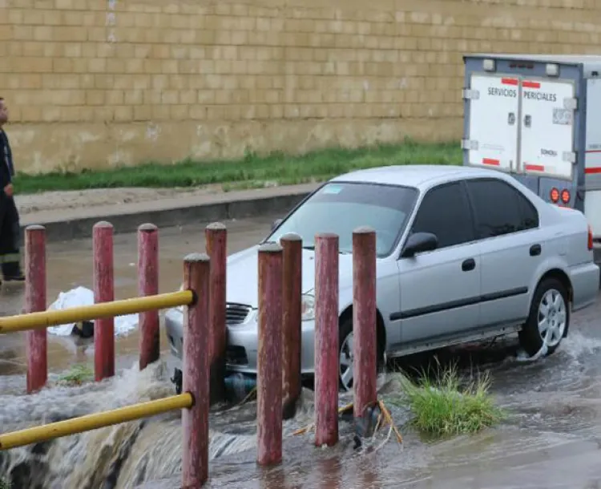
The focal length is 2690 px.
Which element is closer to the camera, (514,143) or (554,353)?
(554,353)

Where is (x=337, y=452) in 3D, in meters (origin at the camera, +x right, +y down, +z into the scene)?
(0.20, 1.12, 14.44)

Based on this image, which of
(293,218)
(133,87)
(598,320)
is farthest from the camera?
(133,87)

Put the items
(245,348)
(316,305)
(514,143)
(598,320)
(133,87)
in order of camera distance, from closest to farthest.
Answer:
(316,305) → (245,348) → (598,320) → (514,143) → (133,87)

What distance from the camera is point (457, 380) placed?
18.3 m

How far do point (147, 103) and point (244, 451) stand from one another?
29615mm

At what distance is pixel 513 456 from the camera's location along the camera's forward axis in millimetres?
13885

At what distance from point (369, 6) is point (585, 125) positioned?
2316 cm

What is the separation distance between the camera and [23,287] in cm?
2736

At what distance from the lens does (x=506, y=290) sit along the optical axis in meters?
20.5

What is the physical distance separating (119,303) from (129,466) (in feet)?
9.94

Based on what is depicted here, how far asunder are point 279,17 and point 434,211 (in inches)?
1099

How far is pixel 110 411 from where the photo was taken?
483 inches

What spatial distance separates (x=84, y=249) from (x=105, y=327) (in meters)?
14.1

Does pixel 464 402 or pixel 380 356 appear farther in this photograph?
pixel 380 356

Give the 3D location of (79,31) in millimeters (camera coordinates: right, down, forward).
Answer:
(-3456, -3331, 42065)

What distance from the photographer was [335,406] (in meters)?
14.5

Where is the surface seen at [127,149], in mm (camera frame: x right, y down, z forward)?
(-2836, -1552, 43921)

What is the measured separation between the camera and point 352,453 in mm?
14394

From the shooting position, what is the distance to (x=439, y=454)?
14090 mm

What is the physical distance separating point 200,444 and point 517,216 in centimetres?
831

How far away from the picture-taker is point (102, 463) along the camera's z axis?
15.6 metres

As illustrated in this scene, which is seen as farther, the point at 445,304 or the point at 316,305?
the point at 445,304
